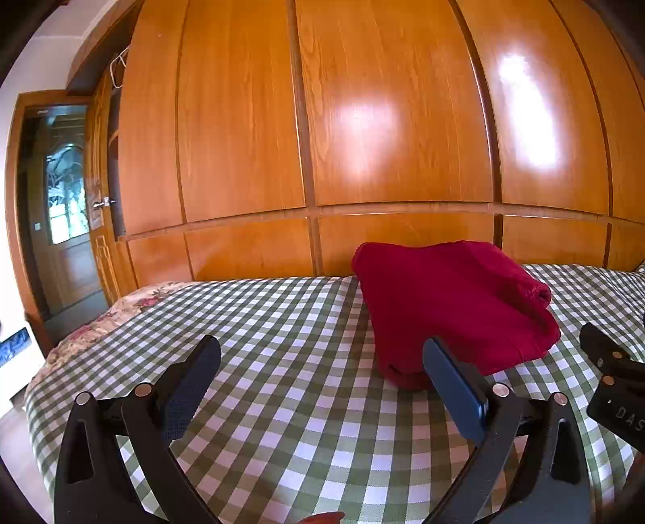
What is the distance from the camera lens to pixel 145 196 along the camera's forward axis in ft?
1.95

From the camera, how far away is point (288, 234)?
1.695 feet

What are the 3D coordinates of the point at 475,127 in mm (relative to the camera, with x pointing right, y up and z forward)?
(280, 259, 340)

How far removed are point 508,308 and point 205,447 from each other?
13.58 inches

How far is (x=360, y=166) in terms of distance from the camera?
432 mm

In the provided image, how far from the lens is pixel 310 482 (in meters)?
0.13

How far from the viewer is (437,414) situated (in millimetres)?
173

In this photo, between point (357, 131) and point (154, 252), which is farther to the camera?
point (154, 252)

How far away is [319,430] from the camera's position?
0.18 metres

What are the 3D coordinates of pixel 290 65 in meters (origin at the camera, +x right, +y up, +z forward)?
(-0.069, 0.428, 0.391)

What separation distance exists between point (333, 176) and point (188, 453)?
1.556 feet

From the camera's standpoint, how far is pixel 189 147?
1.656 ft

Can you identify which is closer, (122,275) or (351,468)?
(351,468)

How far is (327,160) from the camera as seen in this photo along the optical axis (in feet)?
1.45

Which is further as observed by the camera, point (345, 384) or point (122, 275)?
point (122, 275)

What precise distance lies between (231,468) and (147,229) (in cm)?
73.6

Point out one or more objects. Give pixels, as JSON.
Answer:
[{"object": "red garment", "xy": [455, 306]}]

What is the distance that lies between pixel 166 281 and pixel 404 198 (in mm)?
648
